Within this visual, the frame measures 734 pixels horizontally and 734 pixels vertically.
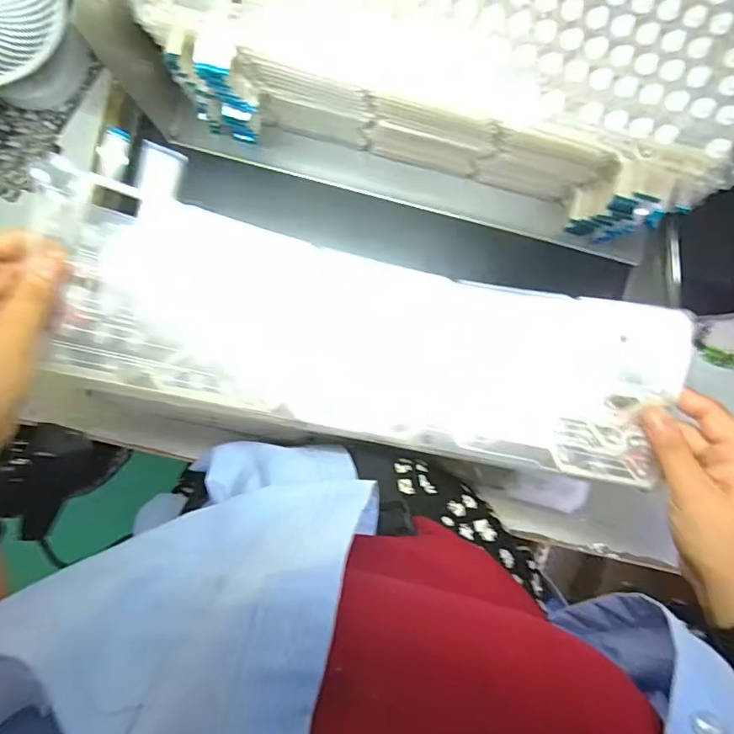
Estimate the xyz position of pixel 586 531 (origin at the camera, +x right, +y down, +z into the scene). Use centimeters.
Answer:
(22.4, 16.8, 51.8)

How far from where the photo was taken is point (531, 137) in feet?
1.26

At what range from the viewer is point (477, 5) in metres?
0.35

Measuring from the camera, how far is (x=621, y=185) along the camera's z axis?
37.6 cm

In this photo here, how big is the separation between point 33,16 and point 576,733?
52.9 cm

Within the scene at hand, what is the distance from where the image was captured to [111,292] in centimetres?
32.2

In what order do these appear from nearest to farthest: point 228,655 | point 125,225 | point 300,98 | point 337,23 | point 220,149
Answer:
point 228,655, point 125,225, point 337,23, point 300,98, point 220,149

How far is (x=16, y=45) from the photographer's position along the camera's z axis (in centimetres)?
37.4

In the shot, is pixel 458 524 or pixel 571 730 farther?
pixel 458 524

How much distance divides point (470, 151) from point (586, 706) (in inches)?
15.62

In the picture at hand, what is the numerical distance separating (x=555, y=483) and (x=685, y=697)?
10.89 inches

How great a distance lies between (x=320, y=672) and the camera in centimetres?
17.2

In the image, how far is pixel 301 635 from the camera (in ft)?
0.58

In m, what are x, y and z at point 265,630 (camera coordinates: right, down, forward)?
(-0.035, 0.092, 0.177)

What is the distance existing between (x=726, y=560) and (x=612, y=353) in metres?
0.14

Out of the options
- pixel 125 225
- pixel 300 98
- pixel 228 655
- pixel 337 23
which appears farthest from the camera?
pixel 300 98

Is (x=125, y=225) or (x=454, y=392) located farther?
(x=454, y=392)

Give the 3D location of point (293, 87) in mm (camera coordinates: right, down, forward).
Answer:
(-56, -214, 388)

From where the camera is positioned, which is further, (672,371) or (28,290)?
(672,371)

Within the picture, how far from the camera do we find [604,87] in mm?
359

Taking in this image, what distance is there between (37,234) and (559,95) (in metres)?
0.35

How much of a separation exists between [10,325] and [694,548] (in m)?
0.41

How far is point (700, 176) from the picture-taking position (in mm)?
368
